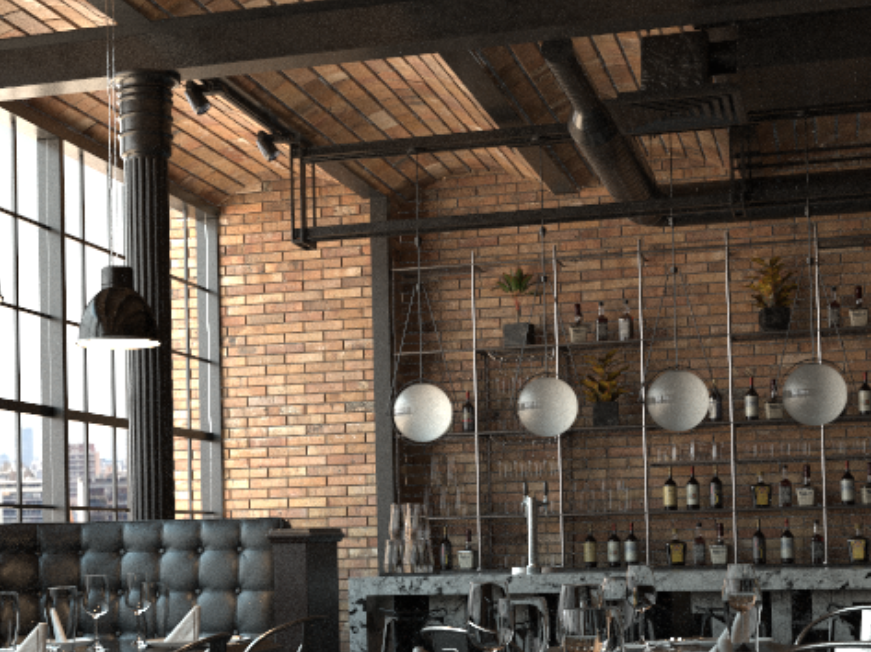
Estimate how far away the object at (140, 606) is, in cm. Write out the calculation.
Endpoints: (154, 580), (137, 649)
Actual span ≈ 24.3 cm
Span in the image = √((154 - 137)² + (649 - 580)²) = 71 px
Focal length ≈ 1630 px
Depth = focal length · actual span / span in the image = 1630 · 24.3 / 71 = 557.9 cm
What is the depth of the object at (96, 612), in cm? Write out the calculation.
Endpoints: (100, 574), (97, 651)
Actual span ≈ 26.8 cm
Span in the image = √((100 - 97)² + (651 - 574)²) = 77 px
Depth = focal length · actual span / span in the image = 1630 · 26.8 / 77 = 567.3 cm
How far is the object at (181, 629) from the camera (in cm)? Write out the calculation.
Endpoints: (151, 644), (198, 605)
Actual span ≈ 20.5 cm
Span in the image = √((198 - 151)² + (644 - 605)²) = 61 px
Depth = focal length · actual span / span in the image = 1630 · 20.5 / 61 = 547.8 cm
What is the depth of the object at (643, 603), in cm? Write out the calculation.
Endpoints: (641, 564), (641, 642)
Actual span ≈ 23.0 cm
Span in the image = 642 - 564 = 78 px
Depth = focal length · actual span / span in the image = 1630 · 23.0 / 78 = 480.6 cm
